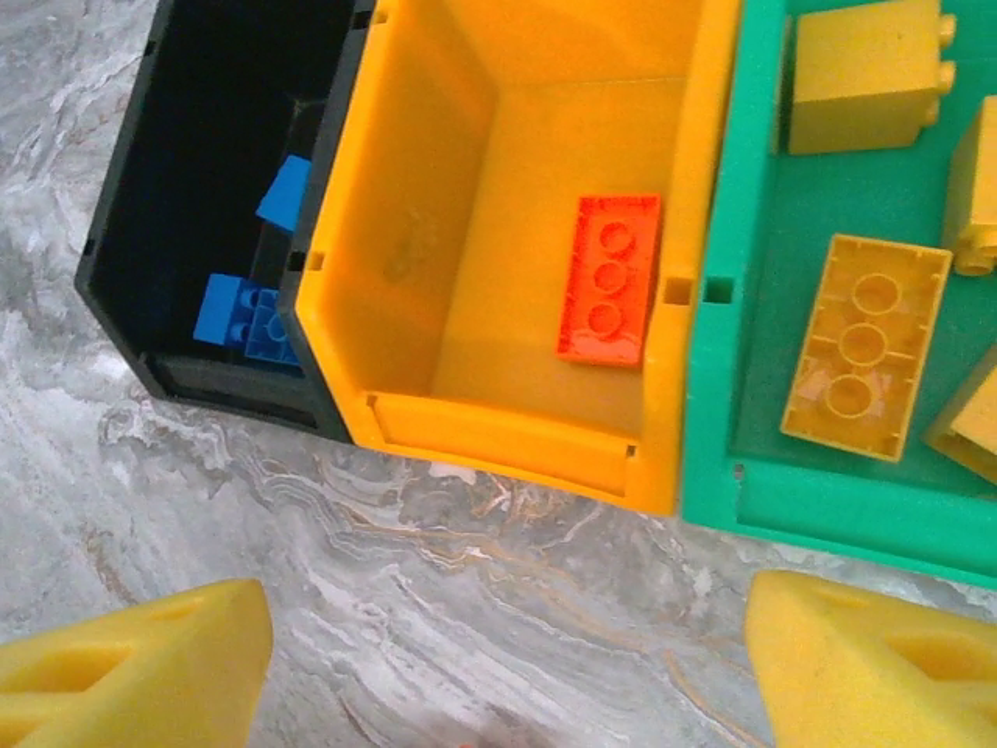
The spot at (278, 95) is 1.7 cm above the work surface.
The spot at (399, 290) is 4.3 cm above the work surface.
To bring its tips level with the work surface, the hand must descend 13.4 cm.
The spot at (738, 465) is 5.0 cm above the work surface.
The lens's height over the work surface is 22.6 cm.
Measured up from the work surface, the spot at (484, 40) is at 3.8 cm.
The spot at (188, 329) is 3.0 cm above the work surface.
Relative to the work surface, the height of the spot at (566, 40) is 3.3 cm.
